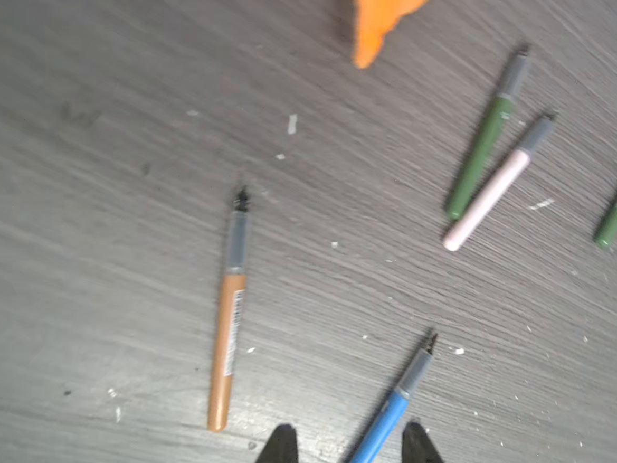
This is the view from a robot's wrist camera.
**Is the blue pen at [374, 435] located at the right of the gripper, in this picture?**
Yes

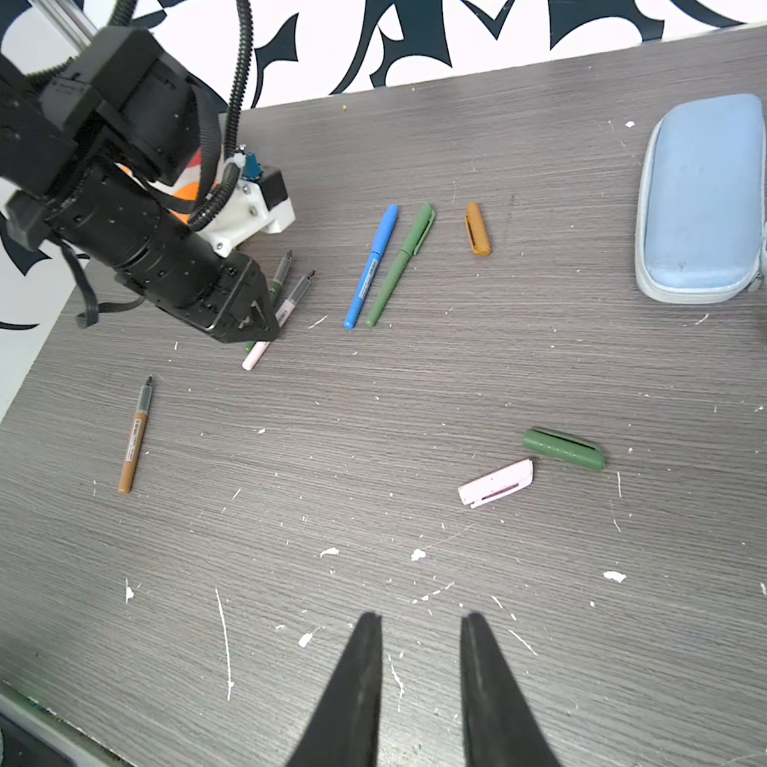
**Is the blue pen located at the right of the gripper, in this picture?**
No

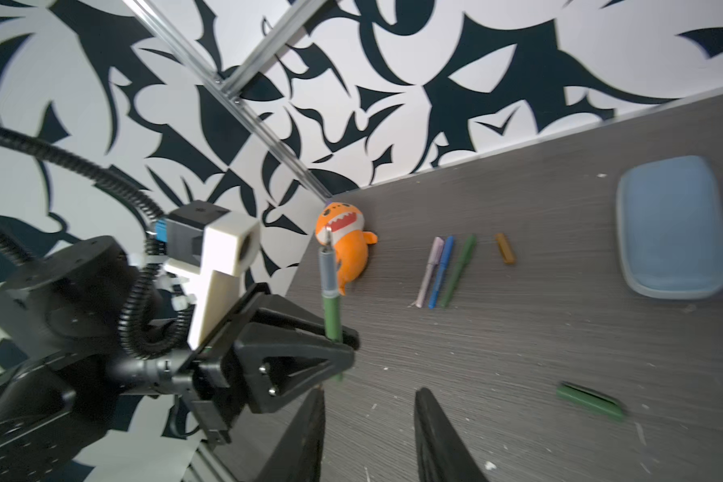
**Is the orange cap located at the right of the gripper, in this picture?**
Yes

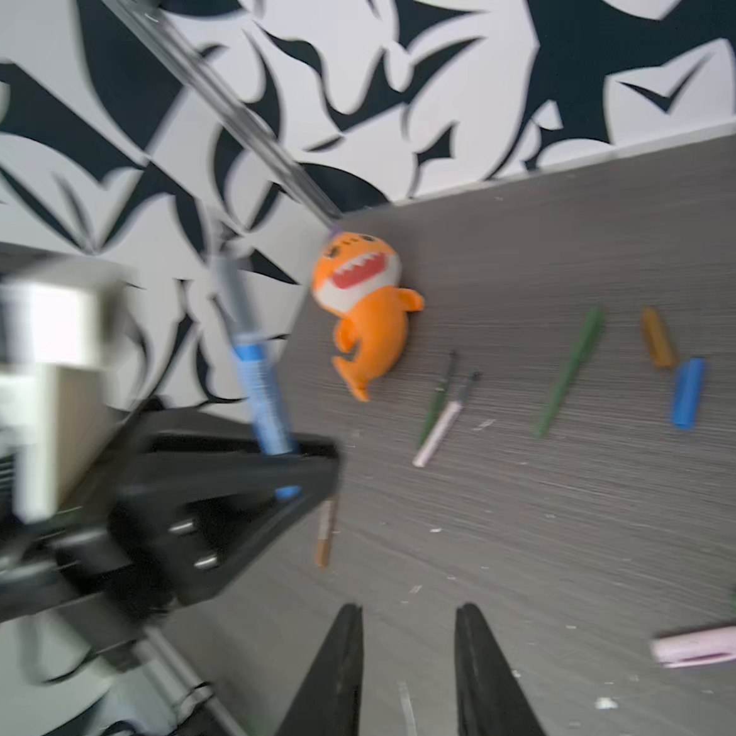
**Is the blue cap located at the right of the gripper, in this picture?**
Yes

